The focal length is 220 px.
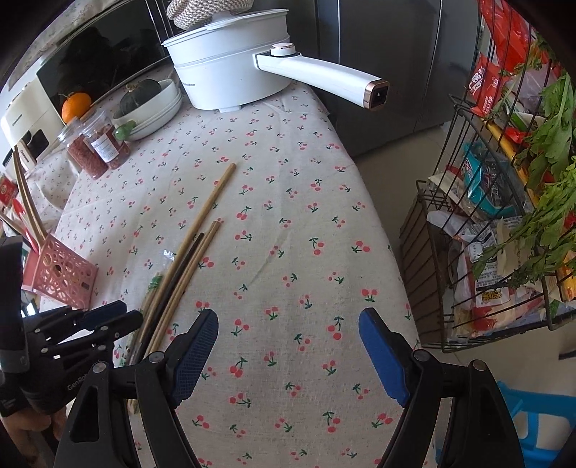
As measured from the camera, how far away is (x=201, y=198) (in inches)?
9.86

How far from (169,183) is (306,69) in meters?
0.239

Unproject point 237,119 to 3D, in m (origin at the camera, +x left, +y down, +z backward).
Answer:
(0.088, -0.226, -0.320)

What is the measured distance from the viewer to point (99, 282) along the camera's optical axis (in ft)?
0.703

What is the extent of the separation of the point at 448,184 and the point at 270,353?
34.1 cm

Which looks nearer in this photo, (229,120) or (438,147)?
(229,120)

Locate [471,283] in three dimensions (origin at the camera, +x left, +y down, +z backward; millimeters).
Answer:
(-219, 36, -199)

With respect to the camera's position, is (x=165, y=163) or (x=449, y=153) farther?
(x=449, y=153)

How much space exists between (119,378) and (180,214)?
0.724ft

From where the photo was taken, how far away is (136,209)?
0.260 m

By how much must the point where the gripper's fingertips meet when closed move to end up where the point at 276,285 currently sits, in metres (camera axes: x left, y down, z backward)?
(0.012, -0.008, -0.064)

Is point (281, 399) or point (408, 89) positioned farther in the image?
point (408, 89)

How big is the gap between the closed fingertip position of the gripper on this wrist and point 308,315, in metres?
0.052

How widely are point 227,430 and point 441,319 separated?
300 mm

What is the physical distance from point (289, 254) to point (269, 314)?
0.057m

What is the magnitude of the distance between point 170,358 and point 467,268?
0.995 ft

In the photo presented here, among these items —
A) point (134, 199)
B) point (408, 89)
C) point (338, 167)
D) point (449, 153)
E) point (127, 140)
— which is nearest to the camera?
point (338, 167)

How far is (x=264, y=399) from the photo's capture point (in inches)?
5.83

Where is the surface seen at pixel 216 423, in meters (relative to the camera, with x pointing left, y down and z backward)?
(0.061, 0.143, -0.139)

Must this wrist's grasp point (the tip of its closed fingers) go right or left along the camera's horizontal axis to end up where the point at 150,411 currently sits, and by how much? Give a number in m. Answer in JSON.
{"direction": "left", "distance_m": 0.043}

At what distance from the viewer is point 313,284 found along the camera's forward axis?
189mm

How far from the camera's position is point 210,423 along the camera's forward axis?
0.455ft

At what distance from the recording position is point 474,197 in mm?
183

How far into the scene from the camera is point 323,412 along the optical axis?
0.138m

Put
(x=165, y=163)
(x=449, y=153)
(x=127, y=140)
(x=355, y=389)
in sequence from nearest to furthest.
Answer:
1. (x=355, y=389)
2. (x=165, y=163)
3. (x=127, y=140)
4. (x=449, y=153)

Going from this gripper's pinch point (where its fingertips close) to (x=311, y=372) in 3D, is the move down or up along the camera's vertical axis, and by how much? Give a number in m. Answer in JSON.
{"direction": "down", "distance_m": 0.057}

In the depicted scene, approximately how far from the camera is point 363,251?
7.71 inches
